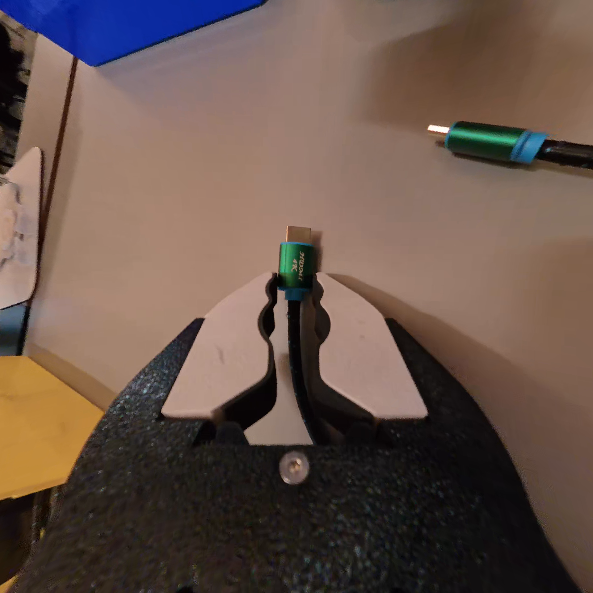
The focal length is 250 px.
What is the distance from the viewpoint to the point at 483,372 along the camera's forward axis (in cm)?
10.7

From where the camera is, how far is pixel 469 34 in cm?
12.0

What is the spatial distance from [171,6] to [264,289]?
258 millimetres

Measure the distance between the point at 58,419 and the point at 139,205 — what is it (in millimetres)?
197

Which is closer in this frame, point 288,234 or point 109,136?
point 288,234

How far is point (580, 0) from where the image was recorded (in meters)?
0.102

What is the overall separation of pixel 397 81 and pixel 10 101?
254.0cm

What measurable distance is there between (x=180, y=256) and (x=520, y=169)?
216 mm

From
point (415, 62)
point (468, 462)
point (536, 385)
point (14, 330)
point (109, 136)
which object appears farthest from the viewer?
point (14, 330)

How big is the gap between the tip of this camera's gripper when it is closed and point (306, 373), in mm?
56

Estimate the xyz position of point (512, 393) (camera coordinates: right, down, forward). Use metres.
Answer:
(0.089, 0.040, 0.102)

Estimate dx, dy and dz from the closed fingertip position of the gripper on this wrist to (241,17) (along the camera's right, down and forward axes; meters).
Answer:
(-0.042, -0.205, 0.049)

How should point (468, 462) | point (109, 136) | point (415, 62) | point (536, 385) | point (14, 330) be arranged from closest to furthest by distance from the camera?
point (468, 462), point (536, 385), point (415, 62), point (109, 136), point (14, 330)

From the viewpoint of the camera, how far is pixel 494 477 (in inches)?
2.01

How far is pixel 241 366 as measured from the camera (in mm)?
75

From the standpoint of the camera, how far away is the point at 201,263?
0.192 meters

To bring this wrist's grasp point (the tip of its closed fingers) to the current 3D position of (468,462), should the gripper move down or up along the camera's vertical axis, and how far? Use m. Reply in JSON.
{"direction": "down", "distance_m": 0.046}

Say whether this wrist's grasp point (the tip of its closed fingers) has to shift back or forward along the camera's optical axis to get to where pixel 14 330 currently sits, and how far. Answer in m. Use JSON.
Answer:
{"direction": "forward", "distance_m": 0.213}

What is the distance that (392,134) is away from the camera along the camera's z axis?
5.24 inches

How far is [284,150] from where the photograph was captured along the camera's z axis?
0.164 meters

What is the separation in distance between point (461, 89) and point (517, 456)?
165 millimetres

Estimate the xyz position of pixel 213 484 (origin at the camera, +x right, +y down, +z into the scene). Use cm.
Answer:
(-1.5, 3.5, 4.7)

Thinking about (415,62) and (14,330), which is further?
(14,330)

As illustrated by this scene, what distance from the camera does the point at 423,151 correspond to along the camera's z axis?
0.125 m

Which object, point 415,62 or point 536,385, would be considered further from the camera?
point 415,62

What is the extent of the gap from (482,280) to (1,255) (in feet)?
1.963

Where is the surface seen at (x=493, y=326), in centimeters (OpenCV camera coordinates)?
(8.5, 1.3, 10.7)
